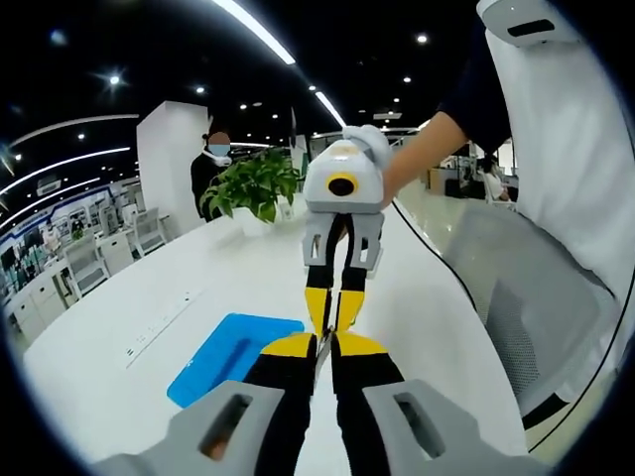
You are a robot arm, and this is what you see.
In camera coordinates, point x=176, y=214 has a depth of 248 centimetres.
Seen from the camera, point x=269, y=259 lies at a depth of 58 centimetres.
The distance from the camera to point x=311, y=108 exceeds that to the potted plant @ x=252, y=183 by 365 centimetres.
